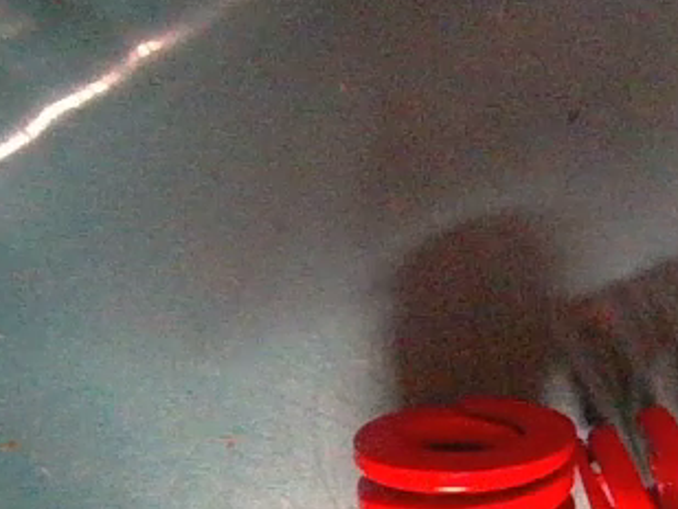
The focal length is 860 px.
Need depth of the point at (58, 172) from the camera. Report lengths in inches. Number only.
5.2
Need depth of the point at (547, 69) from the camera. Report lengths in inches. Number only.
4.6
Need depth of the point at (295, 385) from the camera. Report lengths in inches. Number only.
5.1
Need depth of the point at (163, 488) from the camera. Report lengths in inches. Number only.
5.4
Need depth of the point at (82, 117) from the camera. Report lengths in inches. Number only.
5.1
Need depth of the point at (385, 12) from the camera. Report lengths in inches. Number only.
4.7
